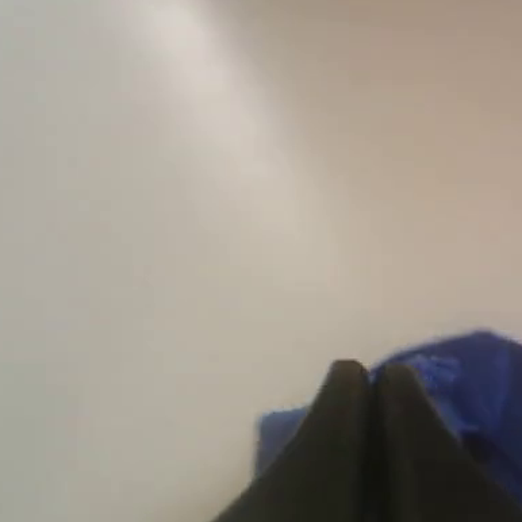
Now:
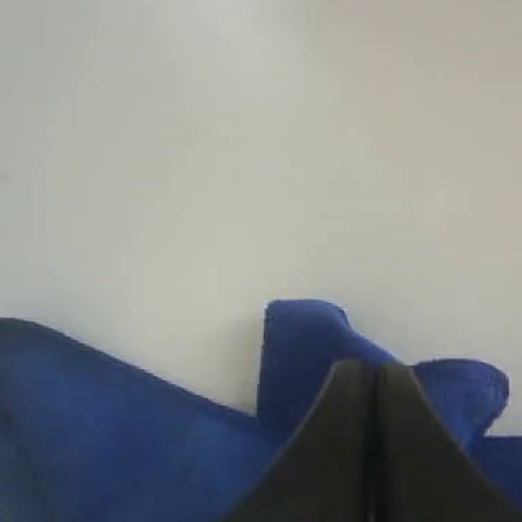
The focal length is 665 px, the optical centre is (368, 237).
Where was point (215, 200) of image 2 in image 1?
[293, 286]
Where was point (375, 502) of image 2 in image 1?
on the gripper
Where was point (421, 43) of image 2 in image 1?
[430, 177]
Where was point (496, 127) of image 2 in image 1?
[484, 226]
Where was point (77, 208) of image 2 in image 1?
[197, 299]
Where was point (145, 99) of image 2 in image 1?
[243, 225]
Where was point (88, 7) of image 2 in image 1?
[203, 171]
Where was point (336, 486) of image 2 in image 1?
on the gripper
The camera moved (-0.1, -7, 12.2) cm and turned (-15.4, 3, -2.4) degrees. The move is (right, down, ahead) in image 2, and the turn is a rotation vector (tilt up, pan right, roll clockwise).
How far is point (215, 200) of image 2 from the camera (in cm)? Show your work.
Match in image 1: (293, 286)
Lens distortion: small
Corrected for the turn = (293, 286) rotated by (15.4, -3, 2.4) degrees = (257, 101)
Parallax in y = 101 - 200 = -99 px
Pixels from centre = 101 - 237 = -136 px
Depth = (focal length * move down - pixels from centre * move ahead) / parallax = (665 * (-7) - (-136) * 12.2) / (-99) = (-4655 - (-1659.2)) / (-99) = -2995.8 / (-99) = 30.3 cm
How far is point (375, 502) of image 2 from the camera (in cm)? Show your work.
Match in image 1: it moves with the camera, so can't triangulate
Depth by eye: about 9.7 cm
